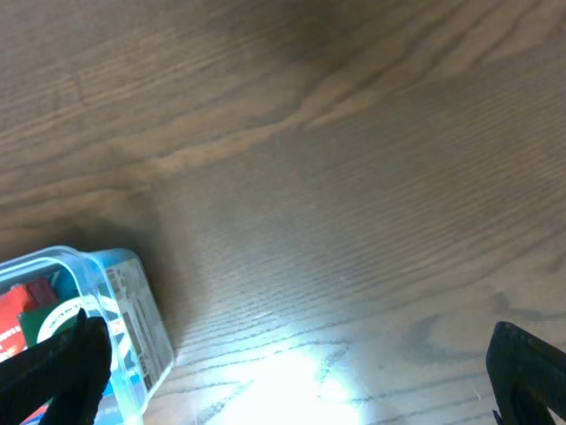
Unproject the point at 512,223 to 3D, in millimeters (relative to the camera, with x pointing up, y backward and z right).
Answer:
(-9, -302, 187)

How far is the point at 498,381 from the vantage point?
0.292 ft

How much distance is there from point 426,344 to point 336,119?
0.20 meters

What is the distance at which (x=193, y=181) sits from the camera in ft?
1.06

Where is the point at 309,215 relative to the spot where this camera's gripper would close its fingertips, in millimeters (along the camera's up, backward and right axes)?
(32, -220, 19)

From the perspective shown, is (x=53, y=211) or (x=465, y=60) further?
(x=53, y=211)

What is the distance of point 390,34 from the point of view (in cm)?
30.5

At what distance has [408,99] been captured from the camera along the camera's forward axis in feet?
1.00

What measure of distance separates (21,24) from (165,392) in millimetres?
335

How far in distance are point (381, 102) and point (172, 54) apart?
0.581 feet

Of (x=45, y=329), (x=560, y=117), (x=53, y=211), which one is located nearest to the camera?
(x=45, y=329)

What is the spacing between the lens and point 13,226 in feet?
1.10

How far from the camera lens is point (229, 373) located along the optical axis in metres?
0.33

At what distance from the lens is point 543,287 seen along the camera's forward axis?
11.86 inches

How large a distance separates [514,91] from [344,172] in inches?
5.97

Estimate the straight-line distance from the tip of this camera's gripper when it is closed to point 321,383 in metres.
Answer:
0.25

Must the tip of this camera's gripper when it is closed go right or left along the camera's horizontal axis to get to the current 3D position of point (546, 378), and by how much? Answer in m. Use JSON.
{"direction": "right", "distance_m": 0.047}

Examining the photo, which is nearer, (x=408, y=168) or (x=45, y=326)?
(x=45, y=326)

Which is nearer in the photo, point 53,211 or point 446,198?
point 446,198

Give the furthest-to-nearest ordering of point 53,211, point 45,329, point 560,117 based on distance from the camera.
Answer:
point 53,211 → point 560,117 → point 45,329

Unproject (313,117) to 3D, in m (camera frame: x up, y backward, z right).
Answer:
(0.078, -0.313, 0.025)

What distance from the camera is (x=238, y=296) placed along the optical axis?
32.2 cm

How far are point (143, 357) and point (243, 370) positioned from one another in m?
0.09

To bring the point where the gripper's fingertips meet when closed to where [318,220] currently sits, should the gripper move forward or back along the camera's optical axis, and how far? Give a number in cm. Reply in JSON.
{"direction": "forward", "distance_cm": 22.0}

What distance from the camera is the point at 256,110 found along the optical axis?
1.037ft

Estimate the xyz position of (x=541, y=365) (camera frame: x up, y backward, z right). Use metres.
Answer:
(-0.030, -0.073, 0.051)

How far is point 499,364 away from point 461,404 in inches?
10.66
